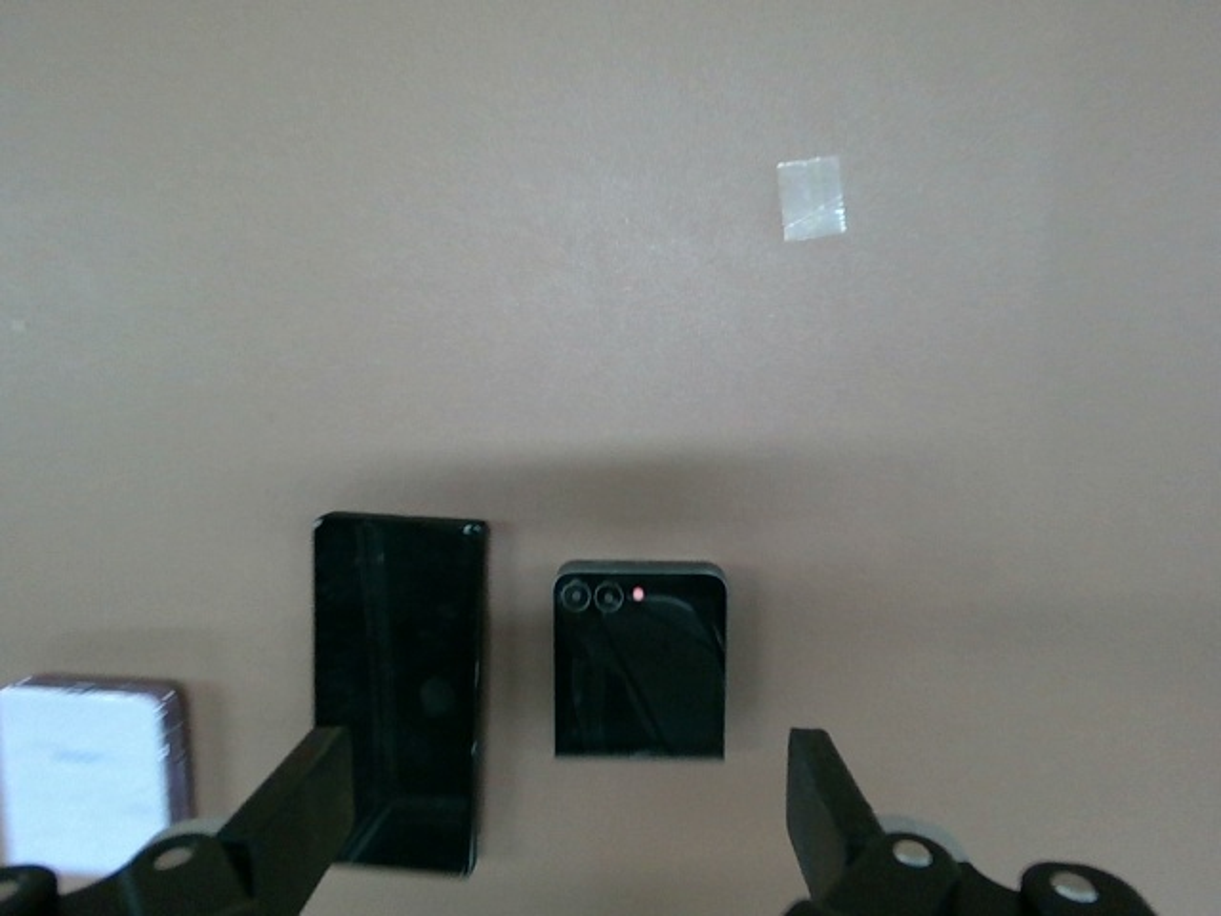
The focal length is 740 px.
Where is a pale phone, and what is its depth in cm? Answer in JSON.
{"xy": [90, 775], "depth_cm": 31.5}
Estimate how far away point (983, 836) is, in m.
0.325
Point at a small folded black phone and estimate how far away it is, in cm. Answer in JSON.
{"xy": [640, 659], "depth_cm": 29.9}
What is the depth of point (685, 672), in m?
0.299
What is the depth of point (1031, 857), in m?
0.326
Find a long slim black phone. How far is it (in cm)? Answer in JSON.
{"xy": [399, 689], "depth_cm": 31.3}
